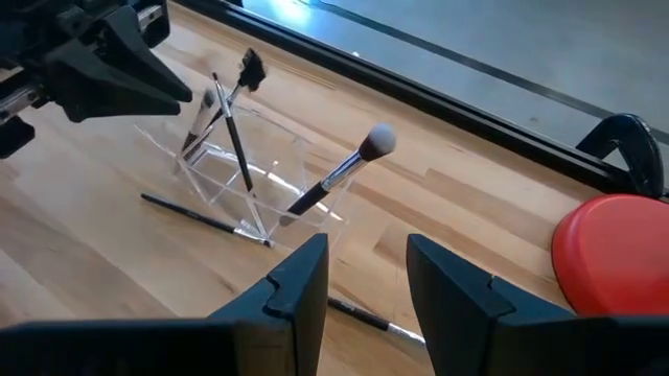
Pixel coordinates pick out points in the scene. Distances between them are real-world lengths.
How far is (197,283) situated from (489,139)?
330mm

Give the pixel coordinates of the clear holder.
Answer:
(246,179)

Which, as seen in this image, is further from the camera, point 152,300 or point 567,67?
point 567,67

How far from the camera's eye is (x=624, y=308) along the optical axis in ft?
0.84

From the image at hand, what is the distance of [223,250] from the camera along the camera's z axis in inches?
11.93

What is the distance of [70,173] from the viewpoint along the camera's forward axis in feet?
1.12

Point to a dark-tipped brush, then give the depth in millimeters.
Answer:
(232, 124), 285 millimeters

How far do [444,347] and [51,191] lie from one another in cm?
39.9

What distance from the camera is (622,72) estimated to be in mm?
1728

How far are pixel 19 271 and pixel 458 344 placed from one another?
0.37 m

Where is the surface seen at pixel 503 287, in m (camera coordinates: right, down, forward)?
(0.034, 0.021, 0.070)

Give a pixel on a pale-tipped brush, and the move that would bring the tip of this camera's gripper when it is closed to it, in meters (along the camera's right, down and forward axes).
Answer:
[350, 166], offset (-0.003, -0.034, 0.132)

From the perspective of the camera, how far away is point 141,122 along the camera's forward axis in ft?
1.24

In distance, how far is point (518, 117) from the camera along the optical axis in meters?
1.55

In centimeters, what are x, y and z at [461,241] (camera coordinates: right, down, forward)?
(11.2, 4.9, 31.3)

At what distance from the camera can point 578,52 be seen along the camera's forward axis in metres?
1.81

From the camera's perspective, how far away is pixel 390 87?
0.40 meters

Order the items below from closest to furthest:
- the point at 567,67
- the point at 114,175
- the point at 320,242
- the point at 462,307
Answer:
the point at 462,307 → the point at 320,242 → the point at 114,175 → the point at 567,67

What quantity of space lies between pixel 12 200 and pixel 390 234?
14.36 inches

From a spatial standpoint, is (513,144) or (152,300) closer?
(152,300)
